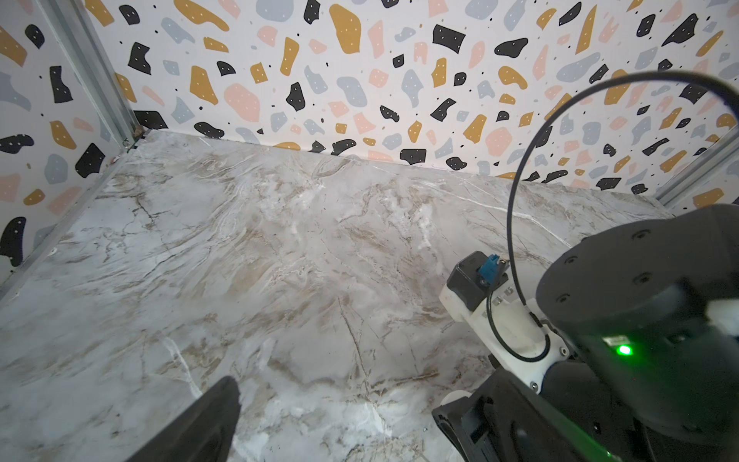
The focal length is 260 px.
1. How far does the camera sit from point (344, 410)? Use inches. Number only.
9.8
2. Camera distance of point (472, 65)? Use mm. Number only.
433
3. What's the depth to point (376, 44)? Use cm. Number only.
40.4
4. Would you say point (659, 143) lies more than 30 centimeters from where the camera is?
yes
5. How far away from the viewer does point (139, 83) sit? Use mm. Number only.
422
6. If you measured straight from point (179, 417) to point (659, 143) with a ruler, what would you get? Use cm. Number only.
88.2
